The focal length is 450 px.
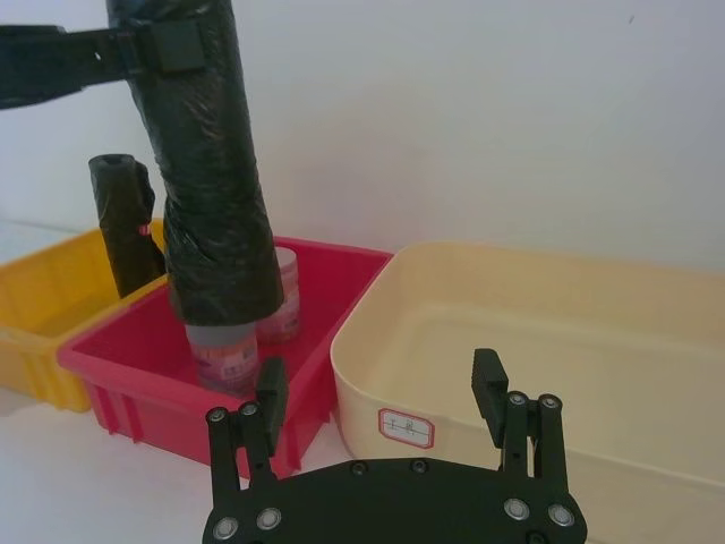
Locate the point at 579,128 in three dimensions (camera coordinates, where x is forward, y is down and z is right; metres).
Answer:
(0.415, -0.135, 0.202)

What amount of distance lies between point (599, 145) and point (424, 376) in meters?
0.271

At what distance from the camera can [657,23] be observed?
14.44 inches

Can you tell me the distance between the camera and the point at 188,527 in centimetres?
26.7

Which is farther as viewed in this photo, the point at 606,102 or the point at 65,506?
the point at 606,102

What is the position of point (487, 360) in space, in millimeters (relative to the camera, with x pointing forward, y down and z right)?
(167, 33, 46)

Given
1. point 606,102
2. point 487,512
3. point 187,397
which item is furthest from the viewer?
point 606,102

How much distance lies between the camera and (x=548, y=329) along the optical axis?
443 millimetres

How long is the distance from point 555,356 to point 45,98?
409mm

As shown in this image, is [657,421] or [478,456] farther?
[657,421]

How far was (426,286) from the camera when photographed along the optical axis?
0.468 metres

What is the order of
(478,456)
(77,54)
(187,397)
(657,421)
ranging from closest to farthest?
1. (77,54)
2. (478,456)
3. (187,397)
4. (657,421)

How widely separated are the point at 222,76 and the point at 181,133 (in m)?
0.031

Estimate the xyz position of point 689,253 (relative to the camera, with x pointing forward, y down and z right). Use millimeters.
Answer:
(431, -18, 318)

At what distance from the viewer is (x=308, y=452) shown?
31.0cm

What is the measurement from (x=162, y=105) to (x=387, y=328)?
27.5 centimetres

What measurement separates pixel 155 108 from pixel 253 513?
17.0 centimetres

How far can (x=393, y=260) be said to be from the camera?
414 millimetres

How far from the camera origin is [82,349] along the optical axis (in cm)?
31.0

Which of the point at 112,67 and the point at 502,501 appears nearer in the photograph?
the point at 502,501

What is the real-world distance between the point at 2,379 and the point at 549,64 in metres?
0.543

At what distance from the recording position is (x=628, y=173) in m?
0.416

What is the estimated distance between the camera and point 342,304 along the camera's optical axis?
474 mm
